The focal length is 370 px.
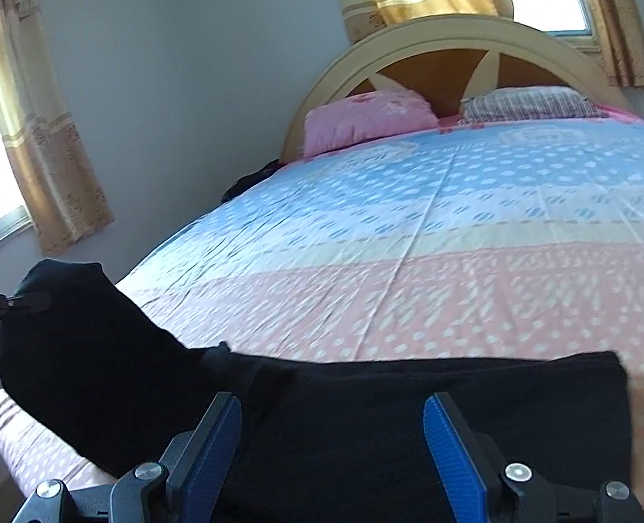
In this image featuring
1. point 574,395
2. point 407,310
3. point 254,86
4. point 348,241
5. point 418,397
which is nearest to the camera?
point 574,395

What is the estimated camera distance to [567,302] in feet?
0.831

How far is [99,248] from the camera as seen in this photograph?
59.37 inches

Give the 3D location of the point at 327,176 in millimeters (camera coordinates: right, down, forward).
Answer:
(14, -255, 1068)

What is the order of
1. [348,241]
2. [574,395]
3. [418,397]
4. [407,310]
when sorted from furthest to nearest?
1. [348,241]
2. [407,310]
3. [418,397]
4. [574,395]

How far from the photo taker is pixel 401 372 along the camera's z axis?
0.233 metres

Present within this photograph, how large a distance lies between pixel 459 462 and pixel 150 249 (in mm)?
1937

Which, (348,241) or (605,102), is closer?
(348,241)

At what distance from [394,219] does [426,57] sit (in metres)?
1.414

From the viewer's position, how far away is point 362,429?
0.203 m

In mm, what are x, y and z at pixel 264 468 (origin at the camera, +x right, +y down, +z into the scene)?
(-37, 127, 198)

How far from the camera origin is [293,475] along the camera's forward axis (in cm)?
18.8

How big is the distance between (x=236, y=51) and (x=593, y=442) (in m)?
2.356

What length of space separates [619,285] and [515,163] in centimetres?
50.6

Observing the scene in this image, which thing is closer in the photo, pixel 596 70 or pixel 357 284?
pixel 357 284

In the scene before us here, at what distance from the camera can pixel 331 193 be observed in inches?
32.99

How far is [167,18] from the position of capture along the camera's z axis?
1.912 meters

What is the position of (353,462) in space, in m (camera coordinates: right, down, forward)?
(0.018, 0.114, 0.185)

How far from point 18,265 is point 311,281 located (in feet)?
4.735

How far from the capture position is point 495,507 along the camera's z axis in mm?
58

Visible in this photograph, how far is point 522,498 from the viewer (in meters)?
0.056

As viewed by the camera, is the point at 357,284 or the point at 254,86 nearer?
the point at 357,284

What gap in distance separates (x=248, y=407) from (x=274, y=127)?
206.6 cm
